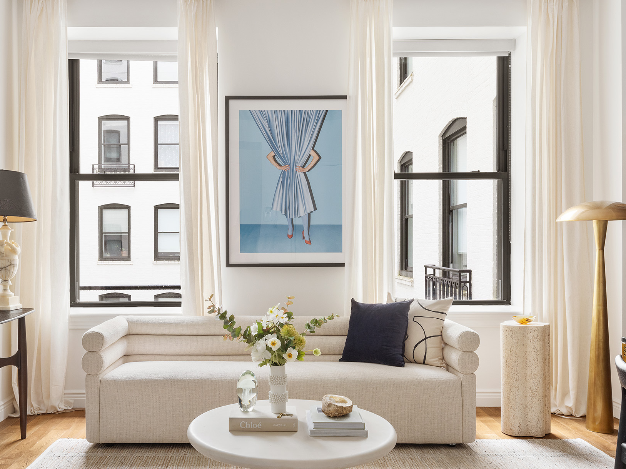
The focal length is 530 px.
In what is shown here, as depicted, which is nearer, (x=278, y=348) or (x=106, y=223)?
(x=278, y=348)

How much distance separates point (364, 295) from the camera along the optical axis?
3.89 metres

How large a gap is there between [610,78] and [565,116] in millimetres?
364

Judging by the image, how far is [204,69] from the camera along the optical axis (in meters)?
3.86

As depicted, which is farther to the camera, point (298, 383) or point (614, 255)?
point (614, 255)

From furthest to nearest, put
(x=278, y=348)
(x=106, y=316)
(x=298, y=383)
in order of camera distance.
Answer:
(x=106, y=316), (x=298, y=383), (x=278, y=348)

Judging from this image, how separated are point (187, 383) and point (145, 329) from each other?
723mm

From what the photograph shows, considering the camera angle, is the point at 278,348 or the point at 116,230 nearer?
the point at 278,348

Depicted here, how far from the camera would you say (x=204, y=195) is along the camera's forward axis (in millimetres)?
3827

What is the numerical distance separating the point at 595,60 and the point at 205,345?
3.47 meters

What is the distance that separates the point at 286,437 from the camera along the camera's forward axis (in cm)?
211

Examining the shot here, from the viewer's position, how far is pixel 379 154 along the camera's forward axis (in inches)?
155

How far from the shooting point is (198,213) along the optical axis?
3799 millimetres

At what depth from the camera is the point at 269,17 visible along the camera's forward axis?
398 cm

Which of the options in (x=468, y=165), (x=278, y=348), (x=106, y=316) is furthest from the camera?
(x=468, y=165)

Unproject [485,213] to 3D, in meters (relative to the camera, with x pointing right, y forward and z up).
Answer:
(1.38, 4.45, 0.17)

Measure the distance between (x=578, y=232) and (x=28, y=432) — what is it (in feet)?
13.2

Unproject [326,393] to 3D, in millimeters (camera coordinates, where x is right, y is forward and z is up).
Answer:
(71, 3054, -919)

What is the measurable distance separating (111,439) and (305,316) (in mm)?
1551

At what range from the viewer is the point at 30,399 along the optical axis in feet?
11.9

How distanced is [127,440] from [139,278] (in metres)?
1.48

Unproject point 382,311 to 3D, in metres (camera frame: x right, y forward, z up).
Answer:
(0.44, 3.49, -0.51)

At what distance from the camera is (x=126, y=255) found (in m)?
4.13
